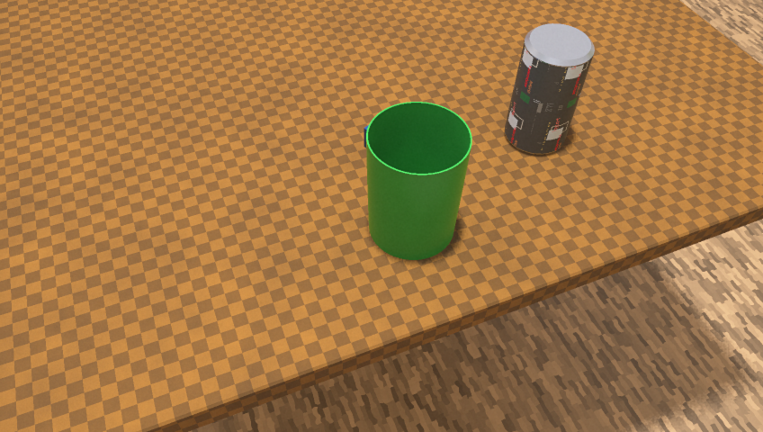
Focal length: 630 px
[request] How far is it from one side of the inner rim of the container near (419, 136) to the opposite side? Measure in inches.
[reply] 3 inches
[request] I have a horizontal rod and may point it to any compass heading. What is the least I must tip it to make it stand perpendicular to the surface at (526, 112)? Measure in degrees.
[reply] 0°
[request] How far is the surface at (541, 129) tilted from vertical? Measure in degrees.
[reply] 0°
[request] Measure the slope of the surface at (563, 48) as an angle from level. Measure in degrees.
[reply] 0°
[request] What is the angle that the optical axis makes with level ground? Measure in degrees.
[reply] 51°
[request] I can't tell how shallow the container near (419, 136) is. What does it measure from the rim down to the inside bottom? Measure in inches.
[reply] 4 inches
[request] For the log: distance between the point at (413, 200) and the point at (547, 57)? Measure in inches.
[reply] 8 inches
